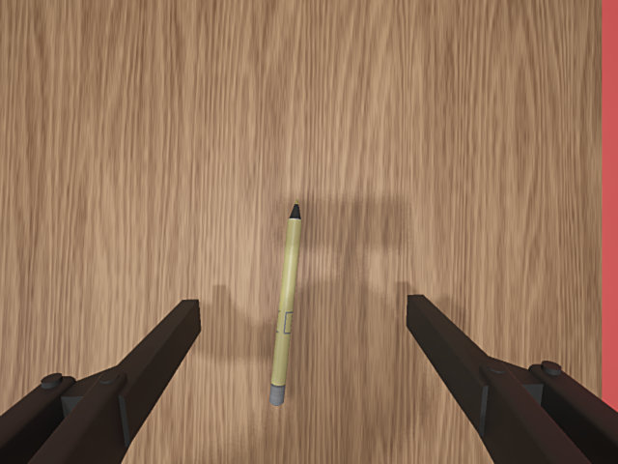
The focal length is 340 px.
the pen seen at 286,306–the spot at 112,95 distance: 0.156 meters
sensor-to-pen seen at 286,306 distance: 0.181 meters
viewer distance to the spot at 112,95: 0.193 meters
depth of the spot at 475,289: 0.189 meters
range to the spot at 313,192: 0.191 meters
